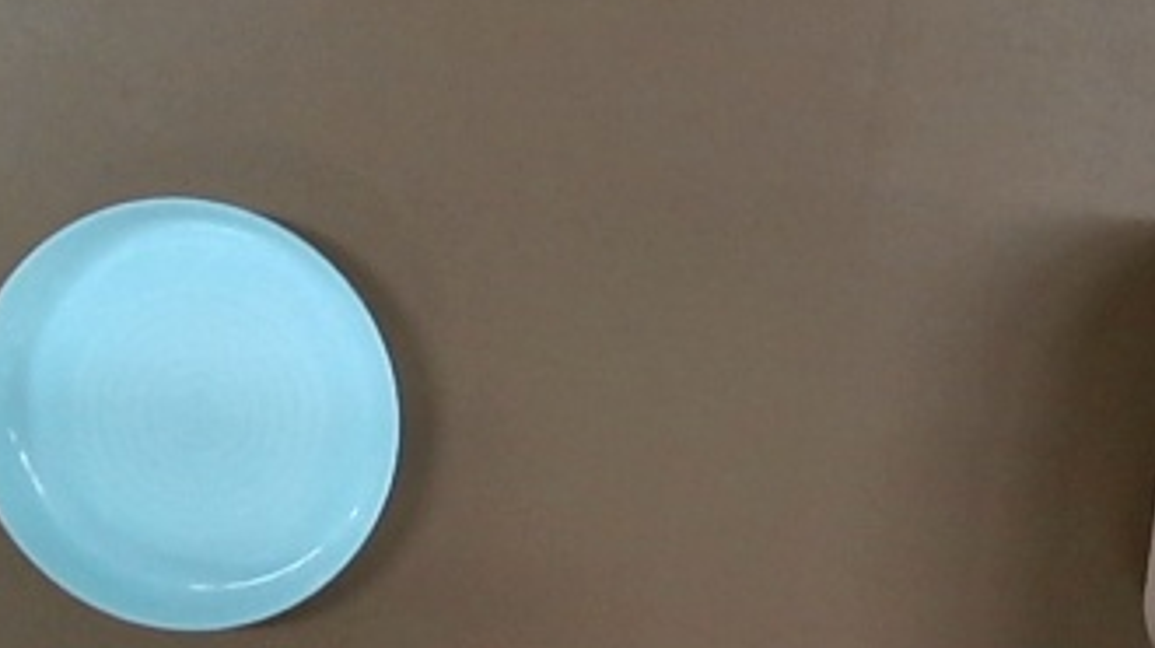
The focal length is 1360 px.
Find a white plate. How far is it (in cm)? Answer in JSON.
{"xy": [180, 387], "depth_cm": 58.1}
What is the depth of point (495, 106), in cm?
56.9
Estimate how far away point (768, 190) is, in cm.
57.1
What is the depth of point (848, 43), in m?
0.563
